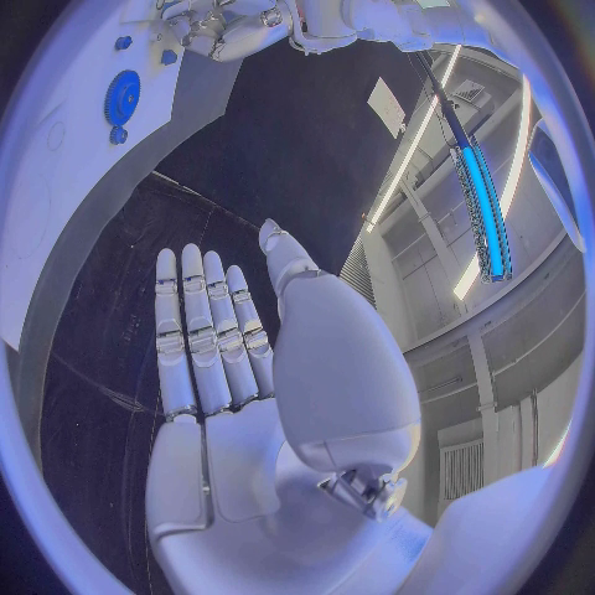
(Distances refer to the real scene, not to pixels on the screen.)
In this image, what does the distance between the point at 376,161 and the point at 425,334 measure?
7.085 ft

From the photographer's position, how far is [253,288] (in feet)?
2.772

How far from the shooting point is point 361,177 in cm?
97.4

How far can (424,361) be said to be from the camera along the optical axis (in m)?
1.591

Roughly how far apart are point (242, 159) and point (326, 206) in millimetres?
577

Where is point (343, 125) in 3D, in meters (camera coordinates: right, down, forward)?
(0.316, -0.828, 0.780)

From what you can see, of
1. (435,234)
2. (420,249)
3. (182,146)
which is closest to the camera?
(182,146)

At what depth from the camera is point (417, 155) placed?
7.079ft

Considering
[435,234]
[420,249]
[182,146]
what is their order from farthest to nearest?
[420,249] > [435,234] > [182,146]

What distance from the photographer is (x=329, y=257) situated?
123.9 cm

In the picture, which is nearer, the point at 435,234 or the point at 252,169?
the point at 252,169

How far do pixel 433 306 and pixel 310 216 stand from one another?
7.530 ft

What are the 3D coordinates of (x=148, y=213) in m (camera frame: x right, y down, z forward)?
(-0.714, -0.332, 0.612)

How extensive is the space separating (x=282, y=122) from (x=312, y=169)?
11.38 inches

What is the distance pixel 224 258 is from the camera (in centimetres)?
80.7

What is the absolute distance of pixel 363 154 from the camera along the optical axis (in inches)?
35.00

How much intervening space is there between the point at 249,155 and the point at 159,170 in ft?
1.770

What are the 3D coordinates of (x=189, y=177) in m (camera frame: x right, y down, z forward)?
(-0.583, -0.544, 0.756)

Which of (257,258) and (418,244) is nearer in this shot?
(257,258)

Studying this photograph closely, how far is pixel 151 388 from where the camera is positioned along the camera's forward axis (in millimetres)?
495

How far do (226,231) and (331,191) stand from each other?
684mm

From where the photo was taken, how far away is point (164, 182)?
2.285 feet
